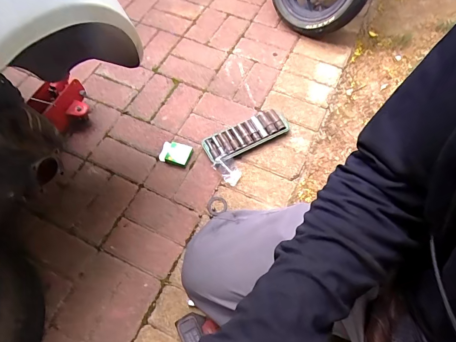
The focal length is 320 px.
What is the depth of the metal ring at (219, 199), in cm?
87.9
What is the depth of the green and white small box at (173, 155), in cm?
94.1
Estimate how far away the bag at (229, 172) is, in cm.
91.2
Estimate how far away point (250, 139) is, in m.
0.949
